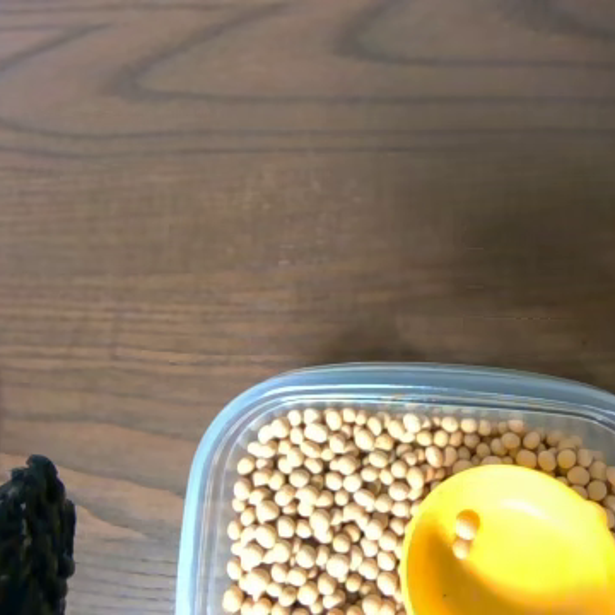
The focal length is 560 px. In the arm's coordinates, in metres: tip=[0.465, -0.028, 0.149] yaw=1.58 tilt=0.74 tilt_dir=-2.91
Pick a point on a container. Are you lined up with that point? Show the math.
Container: pixel (491, 393)
Going straight down, the gripper lands at: (388, 489)
Gap right in the picture ~ 0.035 m
Gap up in the picture ~ 0.030 m
Picture right, in the arm's axes = (cos(yaw), sin(yaw)) = (cos(1.58), sin(1.58)) = (-0.009, 1.000)
Picture up, in the arm's axes = (-sin(yaw), cos(yaw)) = (-1.000, -0.009)
Move = gap right * picture right + gap up * picture up = 0.035 * (-0.009, 1.000) + 0.030 * (-1.000, -0.009) = (-0.030, 0.035) m
Goal = tip + move = (0.465, -0.028) + (-0.030, 0.035) = (0.435, 0.007) m
Distance to move = sqrt((-0.030)**2 + 0.035**2) = 0.046 m
Lined up (within 0.02 m)? 0.046 >= 0.02, so no
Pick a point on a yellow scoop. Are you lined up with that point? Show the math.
Yellow scoop: pixel (535, 564)
Going straight down, the gripper lands at: (388, 489)
Gap right in the picture ~ 0.047 m
Gap up in the picture ~ -0.022 m
Picture right, in the arm's axes = (cos(yaw), sin(yaw)) = (cos(1.58), sin(1.58)) = (-0.009, 1.000)
Picture up, in the arm's axes = (-sin(yaw), cos(yaw)) = (-1.000, -0.009)
Move = gap right * picture right + gap up * picture up = 0.047 * (-0.009, 1.000) + (-0.022) * (-1.000, -0.009) = (0.022, 0.047) m
Goal = tip + move = (0.465, -0.028) + (0.022, 0.047) = (0.487, 0.019) m
Distance to move = sqrt(0.022**2 + 0.047**2) = 0.052 m
Lined up (within 0.02 m)? 0.052 >= 0.02, so no
